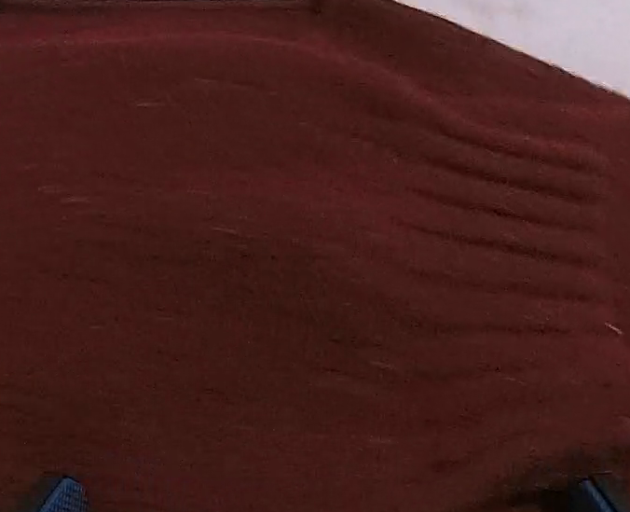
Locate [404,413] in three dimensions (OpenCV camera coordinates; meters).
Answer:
(0.019, 0.034, 0.120)

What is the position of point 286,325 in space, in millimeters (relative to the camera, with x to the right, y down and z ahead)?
(-6, 15, 129)

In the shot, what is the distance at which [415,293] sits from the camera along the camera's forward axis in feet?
0.440

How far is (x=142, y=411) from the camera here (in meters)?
0.117

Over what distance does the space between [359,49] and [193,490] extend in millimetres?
156

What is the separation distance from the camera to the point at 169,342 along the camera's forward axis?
0.126m

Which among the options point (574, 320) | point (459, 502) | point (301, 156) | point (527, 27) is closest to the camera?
point (459, 502)

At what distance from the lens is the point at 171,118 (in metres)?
0.166

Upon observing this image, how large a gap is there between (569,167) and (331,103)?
0.077 m

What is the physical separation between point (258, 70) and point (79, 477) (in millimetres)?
130

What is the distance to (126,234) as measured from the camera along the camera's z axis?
14.1 centimetres

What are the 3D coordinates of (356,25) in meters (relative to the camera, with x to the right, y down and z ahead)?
(0.015, -0.087, 0.204)

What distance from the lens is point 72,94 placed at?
0.567 ft

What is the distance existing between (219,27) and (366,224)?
4.45 inches

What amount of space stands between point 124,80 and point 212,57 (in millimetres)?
30

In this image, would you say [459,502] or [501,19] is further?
[501,19]

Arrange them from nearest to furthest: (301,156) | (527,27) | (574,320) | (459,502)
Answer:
(459,502) < (574,320) < (301,156) < (527,27)

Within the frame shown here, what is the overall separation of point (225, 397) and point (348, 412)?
27 millimetres

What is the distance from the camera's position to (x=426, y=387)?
0.404 ft

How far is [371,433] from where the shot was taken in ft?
0.382

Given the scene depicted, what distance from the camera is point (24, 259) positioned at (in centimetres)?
13.8

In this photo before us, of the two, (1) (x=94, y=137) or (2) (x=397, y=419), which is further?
(1) (x=94, y=137)

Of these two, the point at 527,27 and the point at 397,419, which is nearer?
the point at 397,419
